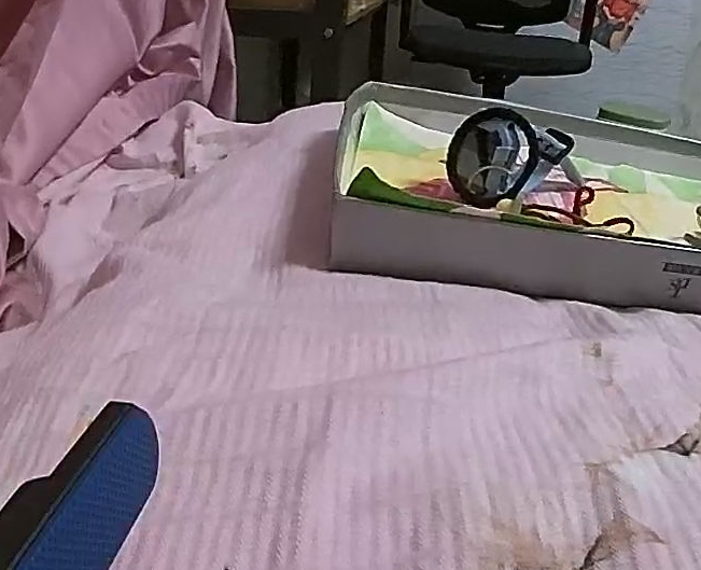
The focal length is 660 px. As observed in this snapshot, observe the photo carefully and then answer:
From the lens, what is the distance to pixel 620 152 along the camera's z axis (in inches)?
19.64

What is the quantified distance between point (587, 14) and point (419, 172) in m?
1.57

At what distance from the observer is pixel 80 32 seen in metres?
0.71

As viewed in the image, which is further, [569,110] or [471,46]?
[569,110]

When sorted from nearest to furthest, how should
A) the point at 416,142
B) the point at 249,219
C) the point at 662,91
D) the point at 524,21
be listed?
the point at 249,219, the point at 416,142, the point at 524,21, the point at 662,91

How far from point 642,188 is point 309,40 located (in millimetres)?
751

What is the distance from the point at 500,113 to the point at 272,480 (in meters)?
0.26

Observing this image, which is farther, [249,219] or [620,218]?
[620,218]

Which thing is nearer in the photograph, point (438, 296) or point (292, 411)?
point (292, 411)

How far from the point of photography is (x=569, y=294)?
28.8 centimetres

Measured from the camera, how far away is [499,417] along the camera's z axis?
187mm

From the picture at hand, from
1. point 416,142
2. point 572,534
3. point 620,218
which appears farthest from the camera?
point 416,142

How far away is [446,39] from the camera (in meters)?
1.65

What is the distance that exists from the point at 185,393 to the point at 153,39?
78.7cm

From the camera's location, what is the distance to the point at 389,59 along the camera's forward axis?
84.63 inches

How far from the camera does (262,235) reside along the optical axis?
0.32 m

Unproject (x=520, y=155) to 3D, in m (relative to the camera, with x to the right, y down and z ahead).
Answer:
(0.093, -0.071, 0.352)

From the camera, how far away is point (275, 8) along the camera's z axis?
103.8cm

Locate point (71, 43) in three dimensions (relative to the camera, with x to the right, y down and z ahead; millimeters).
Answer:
(-336, -272, 696)

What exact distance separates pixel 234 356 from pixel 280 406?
0.03 metres

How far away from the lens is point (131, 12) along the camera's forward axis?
0.80m

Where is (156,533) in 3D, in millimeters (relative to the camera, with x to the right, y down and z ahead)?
(-46, 58, 143)

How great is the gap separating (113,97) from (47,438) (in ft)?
2.33
